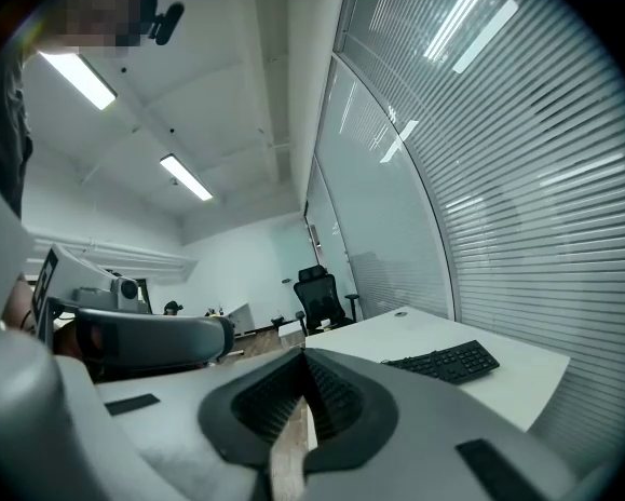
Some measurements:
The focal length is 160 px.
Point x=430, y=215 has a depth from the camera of 57cm.
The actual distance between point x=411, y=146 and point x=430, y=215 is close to 29cm.
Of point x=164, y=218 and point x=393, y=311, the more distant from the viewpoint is point x=164, y=218.
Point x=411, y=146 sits 55cm from the camera.
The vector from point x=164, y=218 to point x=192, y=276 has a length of 145cm.
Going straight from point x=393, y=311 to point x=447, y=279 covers 36cm.
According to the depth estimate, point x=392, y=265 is 91cm from the camera.
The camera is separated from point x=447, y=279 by 53cm.
